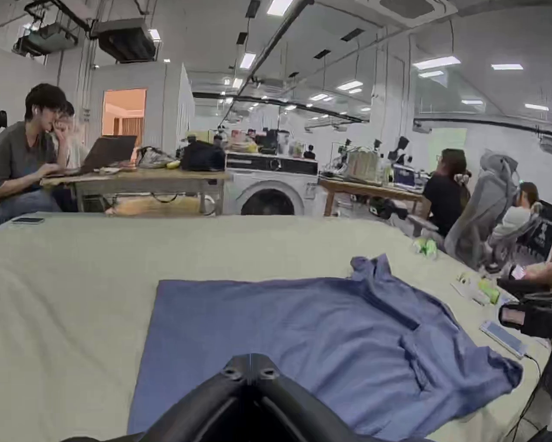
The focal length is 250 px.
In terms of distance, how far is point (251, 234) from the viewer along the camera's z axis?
34.70 inches

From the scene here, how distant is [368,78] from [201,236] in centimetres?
787.5

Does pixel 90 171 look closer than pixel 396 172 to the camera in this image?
Yes

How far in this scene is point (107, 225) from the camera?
781 mm

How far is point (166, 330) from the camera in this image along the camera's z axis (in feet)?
1.112

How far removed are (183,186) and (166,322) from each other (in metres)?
0.985

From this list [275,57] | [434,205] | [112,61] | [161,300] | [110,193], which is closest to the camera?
[161,300]

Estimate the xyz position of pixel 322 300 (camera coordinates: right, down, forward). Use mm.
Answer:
(101, 165, 495)

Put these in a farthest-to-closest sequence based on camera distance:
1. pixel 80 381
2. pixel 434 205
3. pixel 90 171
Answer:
1. pixel 434 205
2. pixel 90 171
3. pixel 80 381

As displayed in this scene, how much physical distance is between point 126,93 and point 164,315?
6.528 metres

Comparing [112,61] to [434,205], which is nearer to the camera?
[434,205]

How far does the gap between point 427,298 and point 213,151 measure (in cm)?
119.8

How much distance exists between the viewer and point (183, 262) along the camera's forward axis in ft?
1.931

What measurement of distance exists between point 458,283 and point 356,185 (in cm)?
102.3

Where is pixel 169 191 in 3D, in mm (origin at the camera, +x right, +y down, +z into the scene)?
(-565, -166, 1234)

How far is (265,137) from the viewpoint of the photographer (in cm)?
168.6

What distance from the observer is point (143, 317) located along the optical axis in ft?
1.178

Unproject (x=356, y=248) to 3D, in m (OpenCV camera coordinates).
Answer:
(0.293, 0.095, 0.869)

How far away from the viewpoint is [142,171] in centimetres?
114.9

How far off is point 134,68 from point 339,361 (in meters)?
6.780

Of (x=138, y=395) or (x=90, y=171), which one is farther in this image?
(x=90, y=171)

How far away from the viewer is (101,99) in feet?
14.824

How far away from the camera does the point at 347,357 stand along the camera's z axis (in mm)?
336
